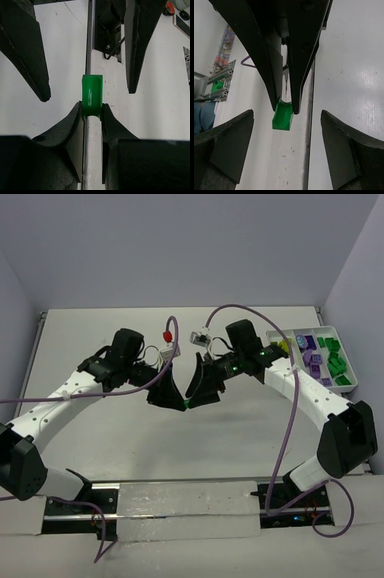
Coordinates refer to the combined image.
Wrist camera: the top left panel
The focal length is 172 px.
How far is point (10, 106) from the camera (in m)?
0.316
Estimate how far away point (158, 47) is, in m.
0.675
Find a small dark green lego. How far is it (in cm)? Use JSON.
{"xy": [92, 92], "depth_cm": 13.1}
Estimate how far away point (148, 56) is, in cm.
62.0
